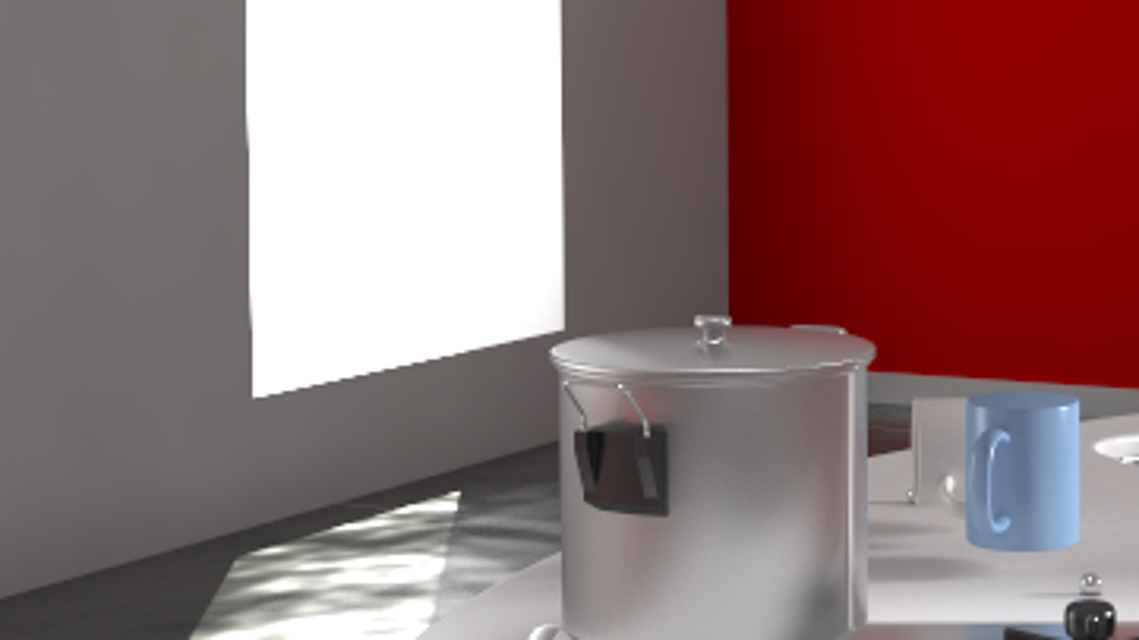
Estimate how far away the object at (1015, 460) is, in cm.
195.4
